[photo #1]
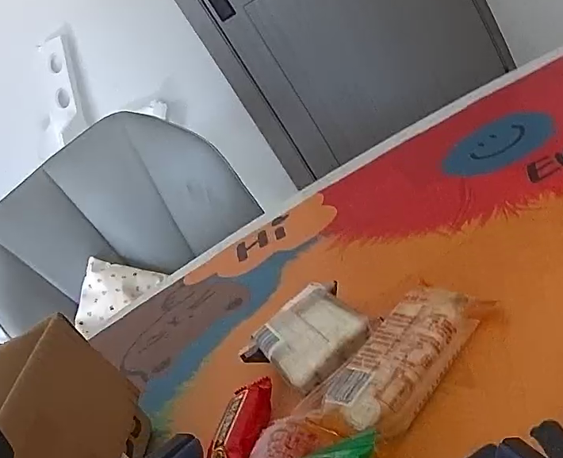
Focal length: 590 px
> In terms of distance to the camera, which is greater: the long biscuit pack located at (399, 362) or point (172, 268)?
The more distant is point (172, 268).
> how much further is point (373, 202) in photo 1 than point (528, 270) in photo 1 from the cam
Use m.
Roughly 0.176 m farther from the camera.
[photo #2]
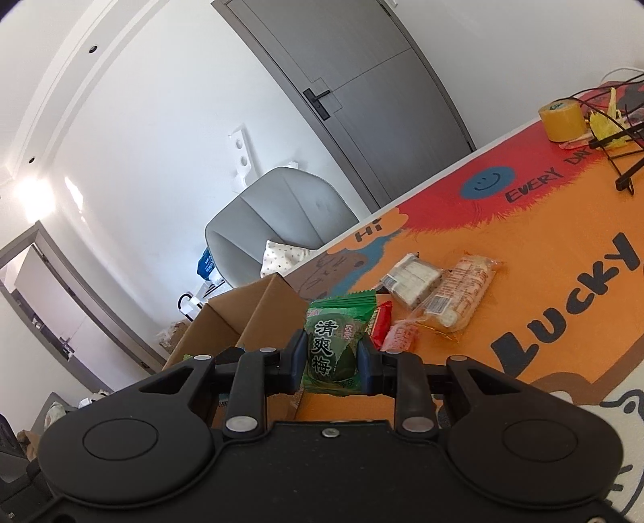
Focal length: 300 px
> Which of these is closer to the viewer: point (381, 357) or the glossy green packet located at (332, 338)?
Point (381, 357) is closer to the camera.
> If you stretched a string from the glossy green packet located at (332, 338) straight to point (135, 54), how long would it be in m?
Estimated: 2.391 m.
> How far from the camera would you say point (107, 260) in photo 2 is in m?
It's roughly 2.177 m from the lens.
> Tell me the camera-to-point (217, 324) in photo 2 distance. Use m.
Estimated at 0.409 m.
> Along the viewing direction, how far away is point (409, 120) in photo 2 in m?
Close to 1.705 m.
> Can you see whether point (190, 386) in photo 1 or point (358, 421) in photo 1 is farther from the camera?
I'd go with point (190, 386) in photo 1.
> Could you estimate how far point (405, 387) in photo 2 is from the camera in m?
Looks like 0.074 m.
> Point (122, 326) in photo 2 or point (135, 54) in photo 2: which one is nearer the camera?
That's point (135, 54) in photo 2.
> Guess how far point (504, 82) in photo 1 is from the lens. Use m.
I'd estimate 0.531 m.
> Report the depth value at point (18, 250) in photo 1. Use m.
The camera is 0.917 m from point (18, 250) in photo 1.
